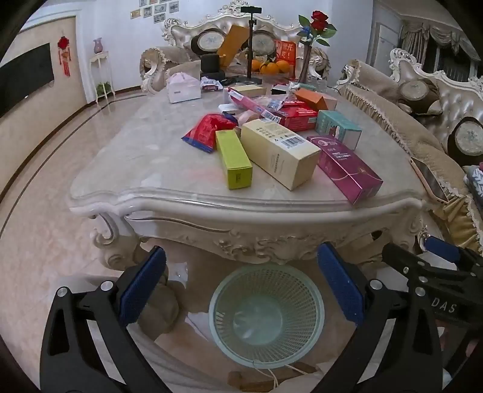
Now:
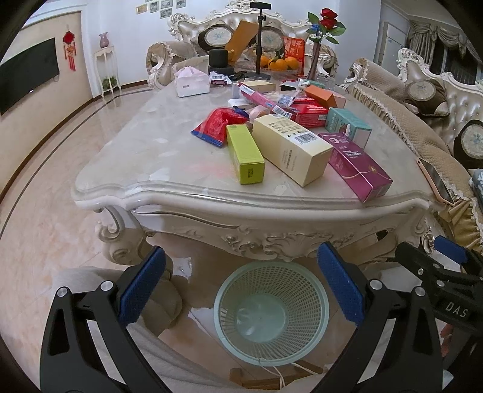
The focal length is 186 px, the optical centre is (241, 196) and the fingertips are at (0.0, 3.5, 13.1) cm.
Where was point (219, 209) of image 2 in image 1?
[208, 214]
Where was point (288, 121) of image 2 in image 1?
[276, 125]
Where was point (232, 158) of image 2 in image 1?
[221, 164]
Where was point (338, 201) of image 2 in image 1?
[327, 204]
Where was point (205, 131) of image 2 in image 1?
[195, 137]
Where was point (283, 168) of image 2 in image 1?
[271, 172]
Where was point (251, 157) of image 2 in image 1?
[238, 162]
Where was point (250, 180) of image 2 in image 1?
[238, 185]
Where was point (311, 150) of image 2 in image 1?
[298, 154]
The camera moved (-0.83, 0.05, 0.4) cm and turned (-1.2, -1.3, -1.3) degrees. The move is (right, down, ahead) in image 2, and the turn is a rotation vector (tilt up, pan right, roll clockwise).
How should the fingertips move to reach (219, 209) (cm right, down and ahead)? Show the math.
Match in image 1: (208, 214)
Lens distortion: small
Corrected for the turn = (208, 214) rotated by (1.2, 1.3, 1.3) degrees = (212, 209)
Shift in x = 212 − 219 = -7 px, too small to triangulate
Depth by eye ≈ 21.1 cm
Right of the camera = (x − centre x) × depth ÷ focal length = (219 − 241) × 21.1 ÷ 186 = -2.5 cm
Down from the camera = (y − centre y) × depth ÷ focal length = (209 − 196) × 21.1 ÷ 186 = 1.5 cm
From the fingertips = (right, down, depth) − fingertips = (-2.5, 1.5, 21.1) − (0.0, 3.5, 13.1) = (-2.5, -2.0, 8.0) cm
Would closing now pinch that exact spot? no
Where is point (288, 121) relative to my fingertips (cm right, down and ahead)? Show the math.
Match in image 1: (276, 125)
Lens distortion: small
Corrected for the turn = (276, 125) rotated by (1.2, 1.3, 1.3) degrees = (282, 121)
Shift in x = 282 − 288 = -6 px, too small to triangulate
Depth by eye ≈ 23.1 cm
Right of the camera ≈ 6.3 cm
Down from the camera ≈ -10.1 cm
From the fingertips = (right, down, depth) − fingertips = (6.3, -10.1, 23.1) − (0.0, 3.5, 13.1) = (6.3, -13.6, 10.0) cm
Would closing now pinch that exact spot? no
